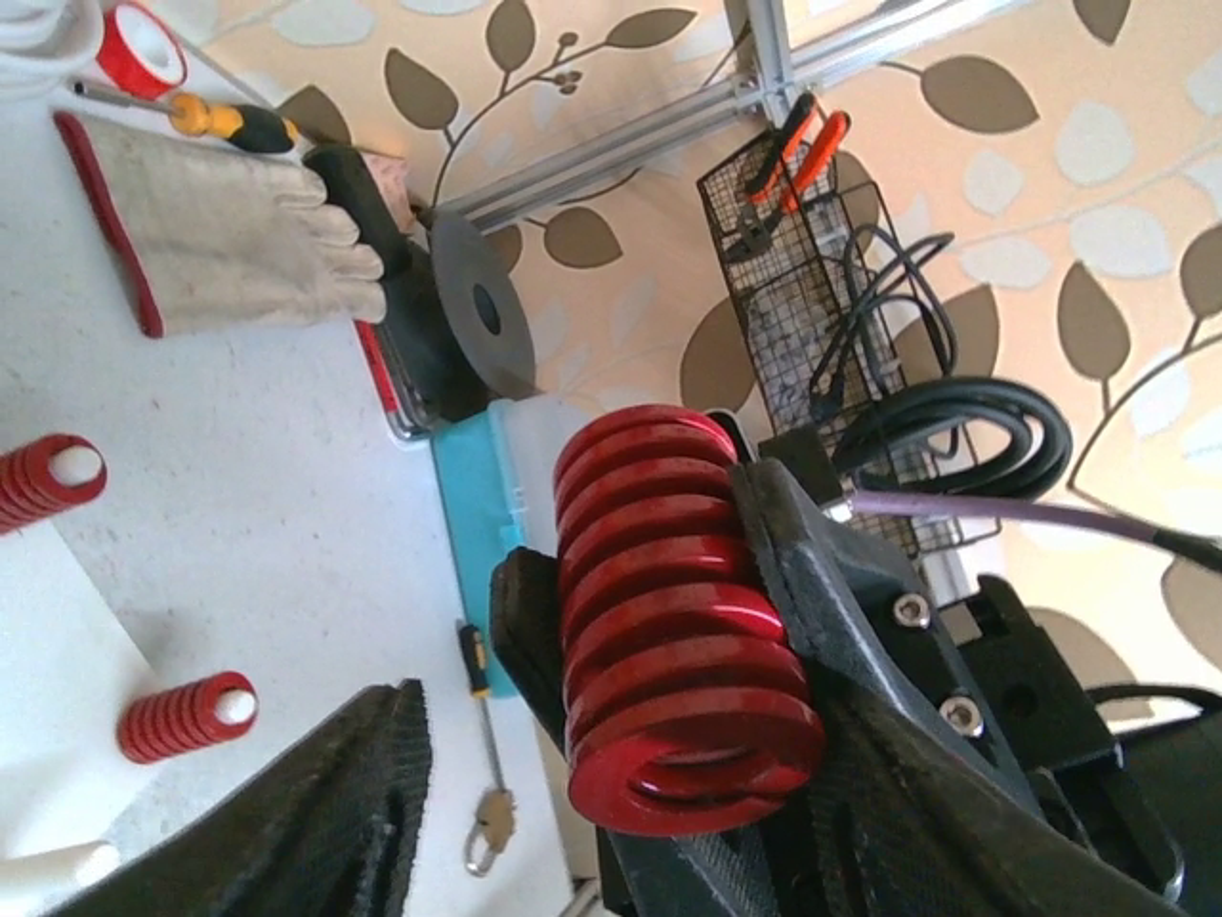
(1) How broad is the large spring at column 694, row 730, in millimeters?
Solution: Around 27 millimetres, I'd say.
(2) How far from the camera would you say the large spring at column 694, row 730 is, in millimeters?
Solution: 79 millimetres or so.
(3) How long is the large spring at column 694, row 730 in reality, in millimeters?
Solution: close to 57 millimetres
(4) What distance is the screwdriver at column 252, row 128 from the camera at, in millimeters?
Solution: Somewhere near 539 millimetres.
